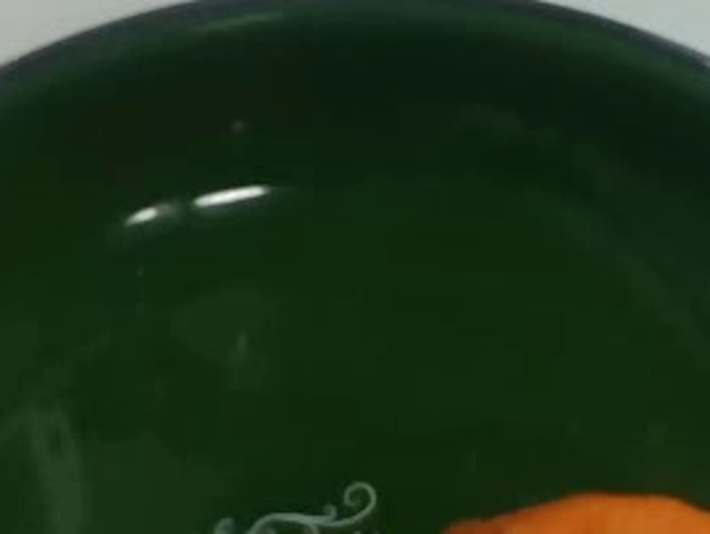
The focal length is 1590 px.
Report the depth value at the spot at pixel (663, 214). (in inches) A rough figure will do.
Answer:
It's roughly 11 inches from the lens.
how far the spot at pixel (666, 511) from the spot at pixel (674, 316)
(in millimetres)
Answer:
About 60 millimetres.
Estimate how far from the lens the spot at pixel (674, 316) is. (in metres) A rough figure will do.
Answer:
I'd say 0.27 metres.
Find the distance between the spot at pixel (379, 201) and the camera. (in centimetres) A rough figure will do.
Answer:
28 centimetres, roughly.
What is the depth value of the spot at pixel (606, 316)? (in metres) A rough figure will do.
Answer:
The spot at pixel (606, 316) sits about 0.27 metres away.
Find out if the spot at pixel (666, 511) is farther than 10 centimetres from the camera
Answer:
Yes
